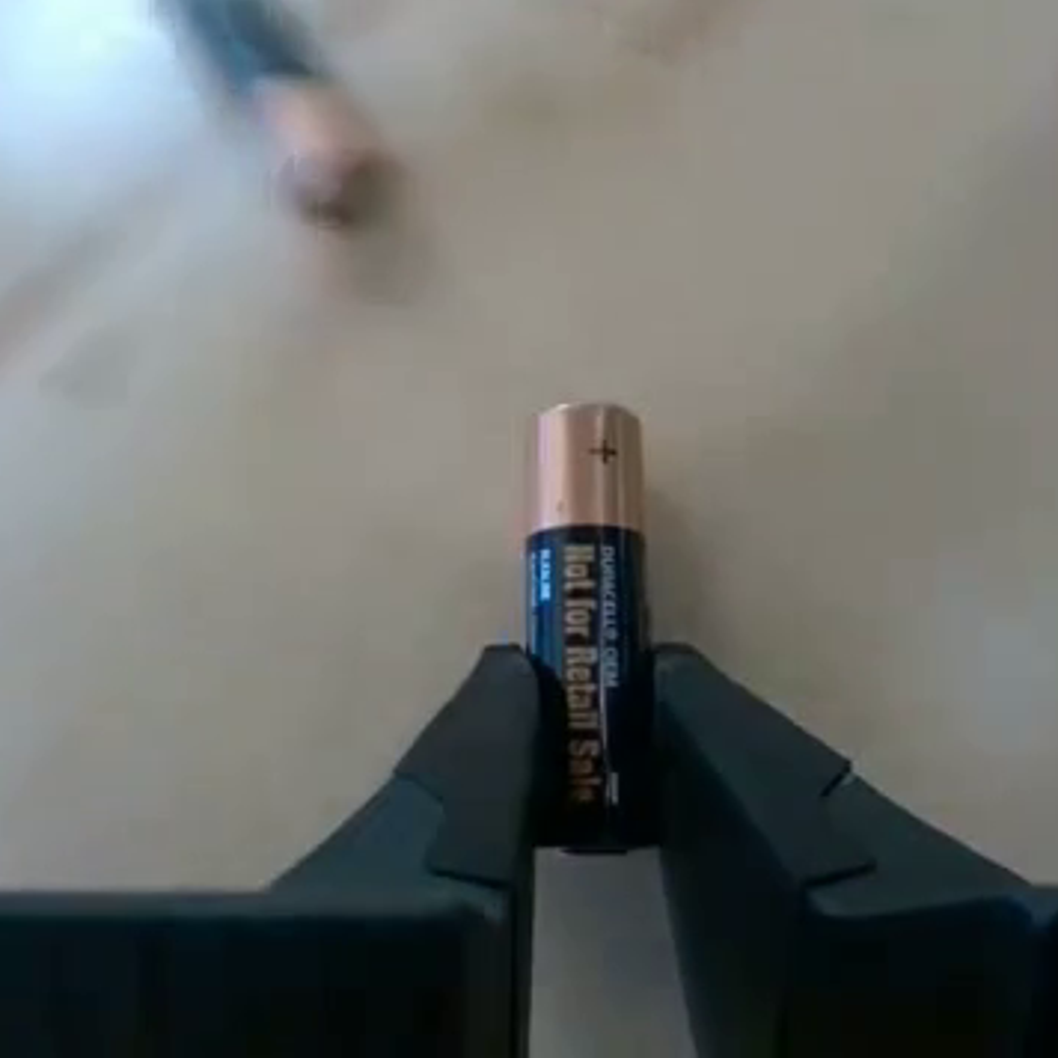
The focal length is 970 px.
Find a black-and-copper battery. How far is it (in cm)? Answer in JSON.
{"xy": [589, 643], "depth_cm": 9.5}
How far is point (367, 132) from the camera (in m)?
0.136
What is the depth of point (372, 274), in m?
0.129
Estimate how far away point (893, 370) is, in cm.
11.8
